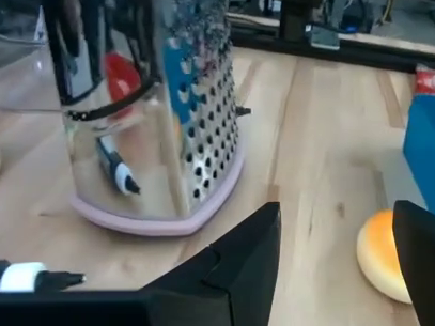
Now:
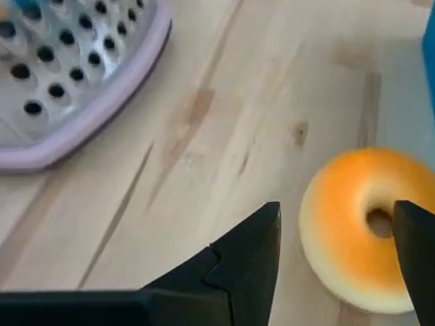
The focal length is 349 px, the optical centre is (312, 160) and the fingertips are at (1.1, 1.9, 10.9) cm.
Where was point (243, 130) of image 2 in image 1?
[304, 207]
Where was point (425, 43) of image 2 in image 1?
[405, 150]
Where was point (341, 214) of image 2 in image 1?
[383, 243]
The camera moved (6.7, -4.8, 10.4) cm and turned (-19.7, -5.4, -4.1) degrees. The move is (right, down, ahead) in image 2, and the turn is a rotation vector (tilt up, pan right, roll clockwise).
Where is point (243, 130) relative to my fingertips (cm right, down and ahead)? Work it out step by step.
Same point in image 1: (304, 207)
Lens distortion: small
With the camera's turn undone = (304, 207) rotated by (19.7, 5.4, 4.1) degrees = (338, 86)
Parallax in x = 338 - 243 = 95 px
Pixels from centre = 338 - 312 = 26 px
Depth = (focal length * move right - pixels from centre * move ahead) / parallax = (349 * 6.7 - 26 * 10.4) / 95 = (2338.3 - 270.4) / 95 = 2067.9 / 95 = 21.8 cm
Right of the camera = (x - centre x) * depth / focal length = (243 - 312) * 21.8 / 349 = -4.3 cm
Down from the camera = (y - centre y) * depth / focal length = (130 - 160) * 21.8 / 349 = -1.9 cm
From the fingertips = (right, down, depth) - fingertips = (-4.3, -1.9, 21.8) - (1.1, 1.9, 10.9) = (-5.4, -3.8, 10.9) cm
If I closed now, would that point be between the fingertips? no
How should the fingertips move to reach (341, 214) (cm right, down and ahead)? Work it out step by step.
Same point in image 1: (383, 243)
Lens distortion: small
With the camera's turn undone = (383, 243) rotated by (19.7, 5.4, 4.1) degrees = (414, 128)
Parallax in y = 128 - 214 = -86 px
Pixels from centre = 128 - 160 = -32 px
Depth = (focal length * move down - pixels from centre * move ahead) / parallax = (349 * (-4.8) - (-32) * 10.4) / (-86) = (-1675.2 - (-332.8)) / (-86) = -1342.4 / (-86) = 15.6 cm
Right of the camera = (x - centre x) * depth / focal length = (341 - 312) * 15.6 / 349 = 1.3 cm
Down from the camera = (y - centre y) * depth / focal length = (214 - 160) * 15.6 / 349 = 2.4 cm
From the fingertips = (right, down, depth) - fingertips = (1.3, 2.4, 15.6) - (1.1, 1.9, 10.9) = (0.2, 0.5, 4.7) cm
If I closed now, would that point be between the fingertips? no
